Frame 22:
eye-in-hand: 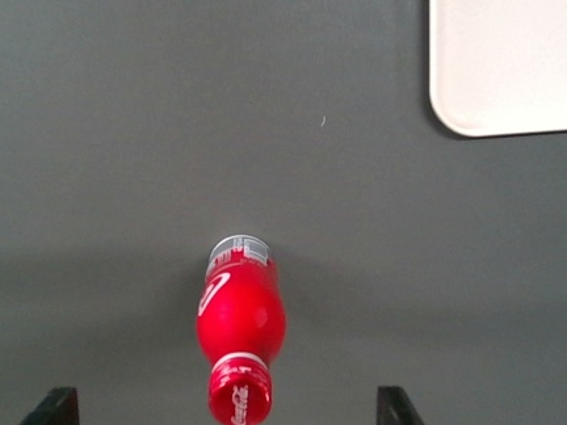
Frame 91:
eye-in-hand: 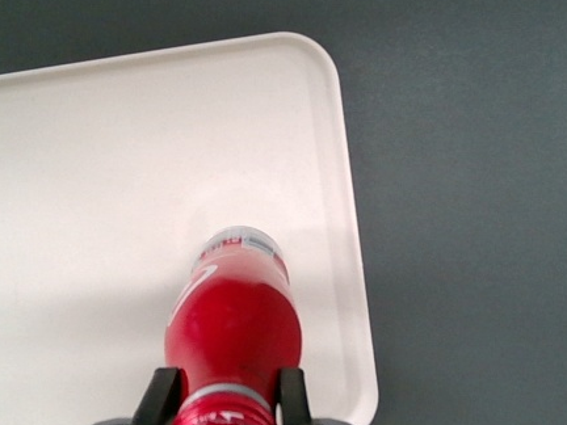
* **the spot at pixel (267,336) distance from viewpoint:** 17 cm
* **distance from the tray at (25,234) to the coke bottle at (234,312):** 21 cm
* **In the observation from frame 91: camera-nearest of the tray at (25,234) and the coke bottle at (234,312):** the coke bottle
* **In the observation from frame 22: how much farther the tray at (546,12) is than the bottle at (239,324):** 11 cm
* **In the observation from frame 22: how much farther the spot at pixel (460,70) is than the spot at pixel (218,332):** 12 cm
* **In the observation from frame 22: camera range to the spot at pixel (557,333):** 43 cm
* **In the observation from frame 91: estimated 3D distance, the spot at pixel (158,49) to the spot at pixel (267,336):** 22 cm
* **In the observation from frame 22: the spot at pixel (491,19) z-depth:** 37 cm
